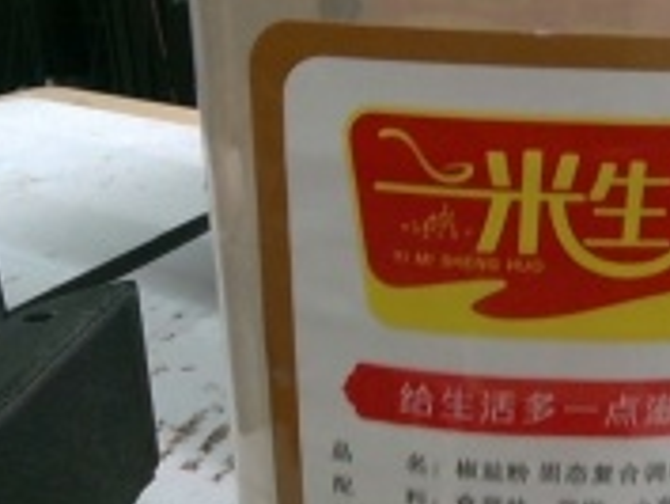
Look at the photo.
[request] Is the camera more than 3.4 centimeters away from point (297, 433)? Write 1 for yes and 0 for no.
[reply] 1
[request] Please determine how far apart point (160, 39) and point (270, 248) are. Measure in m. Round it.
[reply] Roughly 1.49 meters.
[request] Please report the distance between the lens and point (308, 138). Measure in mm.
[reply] It's 73 millimeters away.
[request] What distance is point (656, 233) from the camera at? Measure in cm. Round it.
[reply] Around 7 centimeters.
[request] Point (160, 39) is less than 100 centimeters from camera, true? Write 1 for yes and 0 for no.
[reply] 0
